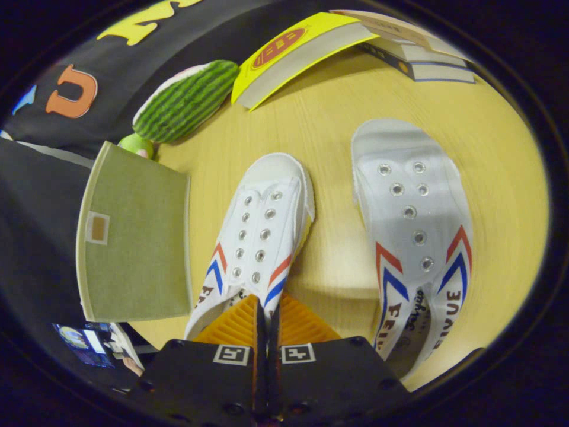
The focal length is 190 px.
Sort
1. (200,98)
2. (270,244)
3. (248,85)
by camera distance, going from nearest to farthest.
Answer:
1. (270,244)
2. (248,85)
3. (200,98)

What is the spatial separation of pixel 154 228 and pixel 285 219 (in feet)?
0.629

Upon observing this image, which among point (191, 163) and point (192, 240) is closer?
point (192, 240)

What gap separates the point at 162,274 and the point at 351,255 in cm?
23.0

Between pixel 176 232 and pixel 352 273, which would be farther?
pixel 176 232

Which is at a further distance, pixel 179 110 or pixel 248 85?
pixel 179 110

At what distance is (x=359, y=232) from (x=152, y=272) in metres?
0.246

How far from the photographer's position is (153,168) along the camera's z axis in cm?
22.8

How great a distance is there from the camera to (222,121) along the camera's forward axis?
1.009 ft

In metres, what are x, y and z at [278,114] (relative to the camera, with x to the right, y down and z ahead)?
(-0.004, -0.166, 0.243)

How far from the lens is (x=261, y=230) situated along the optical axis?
0.143m

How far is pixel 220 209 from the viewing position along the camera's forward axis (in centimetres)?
24.6

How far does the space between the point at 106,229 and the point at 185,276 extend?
0.137m

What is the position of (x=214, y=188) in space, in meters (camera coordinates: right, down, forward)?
(-0.101, -0.043, 0.263)

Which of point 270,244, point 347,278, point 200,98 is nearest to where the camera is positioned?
point 270,244

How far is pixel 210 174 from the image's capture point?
0.912 feet

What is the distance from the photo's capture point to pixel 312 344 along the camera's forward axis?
6.1 centimetres

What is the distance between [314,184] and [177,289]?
0.238m

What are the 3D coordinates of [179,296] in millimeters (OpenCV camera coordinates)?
(-144, 134, 213)

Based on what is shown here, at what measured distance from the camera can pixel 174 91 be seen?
227 millimetres

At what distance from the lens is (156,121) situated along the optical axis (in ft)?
0.875

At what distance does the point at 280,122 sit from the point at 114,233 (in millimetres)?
272

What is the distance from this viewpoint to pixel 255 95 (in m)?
0.239
